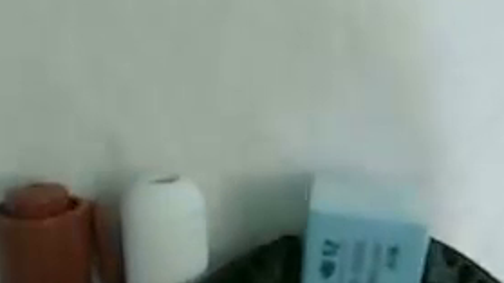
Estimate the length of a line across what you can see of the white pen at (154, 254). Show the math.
Actual span ≈ 1.4 cm
Endpoints: (124, 256), (209, 251)
Span in pixels = √((209 - 124)² + (256 - 251)²) = 85 px
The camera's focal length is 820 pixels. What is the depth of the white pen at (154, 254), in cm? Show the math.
Distance = focal length × actual span / span in pixels = 820 × 1.4 / 85 = 13.5 cm
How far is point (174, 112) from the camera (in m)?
0.134
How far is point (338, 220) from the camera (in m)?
0.120
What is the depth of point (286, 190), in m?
0.141
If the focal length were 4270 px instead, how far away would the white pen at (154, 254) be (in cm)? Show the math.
Distance = focal length × actual span / span in pixels = 4270 × 1.4 / 85 = 70.3 cm
